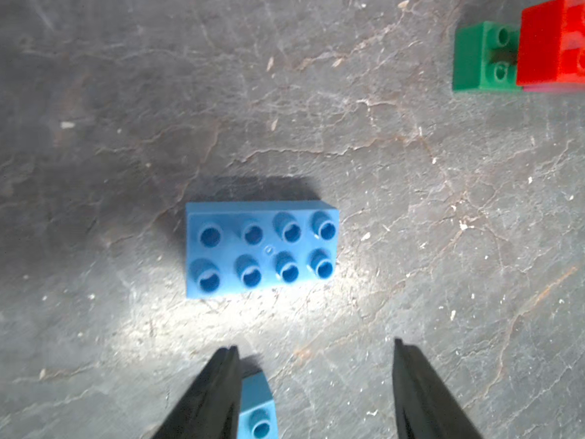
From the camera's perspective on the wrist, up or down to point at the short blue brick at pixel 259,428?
Should be down.
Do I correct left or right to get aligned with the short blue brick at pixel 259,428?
Left, that's it.
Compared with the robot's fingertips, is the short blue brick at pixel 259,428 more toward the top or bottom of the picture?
The short blue brick at pixel 259,428 is closer to the bottom edge than the robot's fingertips.
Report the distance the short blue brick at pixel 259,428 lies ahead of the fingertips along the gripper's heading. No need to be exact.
23 mm ahead.
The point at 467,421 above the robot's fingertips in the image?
No.
